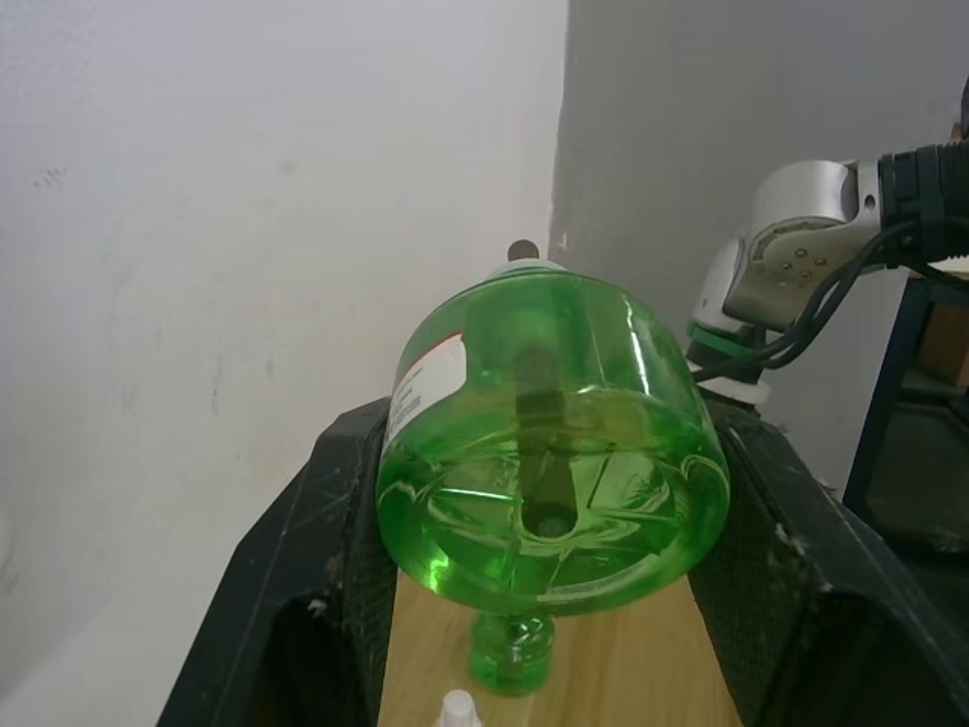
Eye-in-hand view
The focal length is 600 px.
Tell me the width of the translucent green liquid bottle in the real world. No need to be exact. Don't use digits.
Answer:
forty-five millimetres
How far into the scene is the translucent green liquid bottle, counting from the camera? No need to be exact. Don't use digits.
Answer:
sixty-eight millimetres
